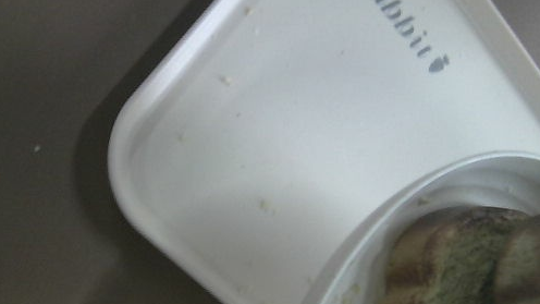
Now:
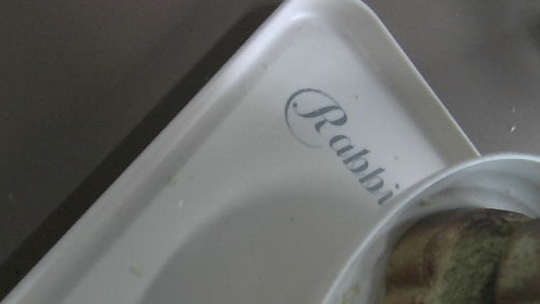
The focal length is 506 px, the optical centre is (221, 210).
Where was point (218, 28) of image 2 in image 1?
out of view
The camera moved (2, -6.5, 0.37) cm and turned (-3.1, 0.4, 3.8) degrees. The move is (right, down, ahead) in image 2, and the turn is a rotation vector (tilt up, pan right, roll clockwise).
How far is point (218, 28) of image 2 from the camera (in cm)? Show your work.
Same point in image 1: out of view, so can't triangulate
Estimated depth ≈ 21.3 cm
